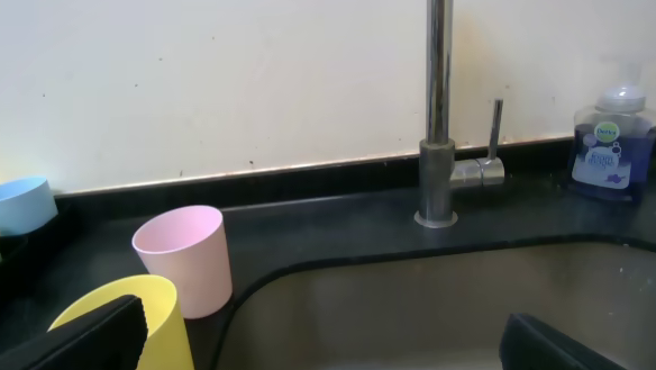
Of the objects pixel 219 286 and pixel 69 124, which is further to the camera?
pixel 69 124

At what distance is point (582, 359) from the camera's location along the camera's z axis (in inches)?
2.84

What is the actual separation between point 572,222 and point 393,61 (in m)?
0.261

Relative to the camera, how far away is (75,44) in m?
0.433

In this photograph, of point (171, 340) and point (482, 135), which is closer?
point (171, 340)

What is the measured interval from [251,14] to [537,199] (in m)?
0.389

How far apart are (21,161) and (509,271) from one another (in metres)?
0.614

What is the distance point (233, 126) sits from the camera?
0.471 meters

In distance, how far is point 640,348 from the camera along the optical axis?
0.895 feet

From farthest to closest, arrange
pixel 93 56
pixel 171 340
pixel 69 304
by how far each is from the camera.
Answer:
pixel 93 56
pixel 69 304
pixel 171 340

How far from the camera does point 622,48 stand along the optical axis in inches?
17.35

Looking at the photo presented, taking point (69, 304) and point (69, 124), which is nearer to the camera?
point (69, 304)

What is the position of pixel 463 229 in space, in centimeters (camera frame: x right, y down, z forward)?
(14.0, 4.7, 38.1)

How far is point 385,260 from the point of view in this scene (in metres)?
0.357

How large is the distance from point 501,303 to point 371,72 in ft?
0.946

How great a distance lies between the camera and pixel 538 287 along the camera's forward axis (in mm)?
345

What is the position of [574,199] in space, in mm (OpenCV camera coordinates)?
(277, 17, 414)

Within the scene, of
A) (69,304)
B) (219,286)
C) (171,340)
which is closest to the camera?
(171,340)

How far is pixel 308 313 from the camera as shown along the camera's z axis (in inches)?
13.80

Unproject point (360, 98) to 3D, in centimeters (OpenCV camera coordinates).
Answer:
(4.0, -10.7, 45.9)

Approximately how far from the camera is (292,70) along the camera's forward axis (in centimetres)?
44.5

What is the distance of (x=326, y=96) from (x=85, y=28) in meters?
0.291

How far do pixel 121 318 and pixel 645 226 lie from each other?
45.0 cm
